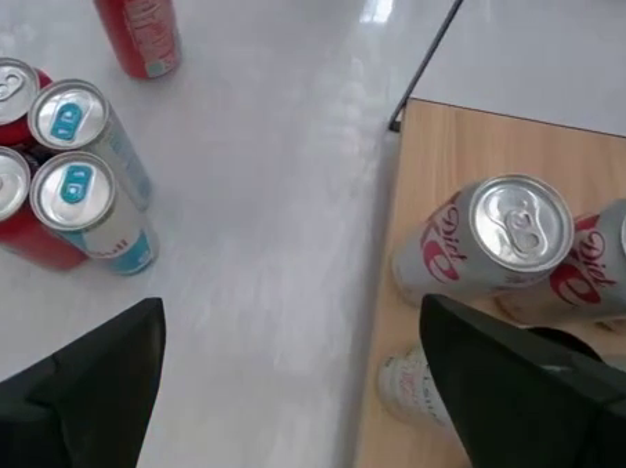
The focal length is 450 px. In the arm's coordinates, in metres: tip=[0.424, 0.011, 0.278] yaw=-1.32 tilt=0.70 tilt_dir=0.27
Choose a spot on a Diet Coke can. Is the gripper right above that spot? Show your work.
Diet Coke can: pixel (621, 276)
Where the gripper would land: (264, 382)
Offset right in the image ≈ 0.184 m
Offset up in the image ≈ 0.046 m
Image right, in the arm's axes = (cos(yaw), sin(yaw)) = (cos(-1.32), sin(-1.32)) = (0.248, -0.969)
Image up, in the arm's axes = (-sin(yaw), cos(yaw)) = (0.969, 0.248)
Move = offset right · image right + offset up · image up = 0.184 · (0.248, -0.969) + 0.046 · (0.969, 0.248) = (0.090, -0.167) m
Goal = tip + move = (0.424, 0.011) + (0.090, -0.167) = (0.514, -0.156) m
Length of the move = √(0.090² + (-0.167)²) = 0.190 m
Lined up (within 0.02 m)? 0.190 ≥ 0.02, so no
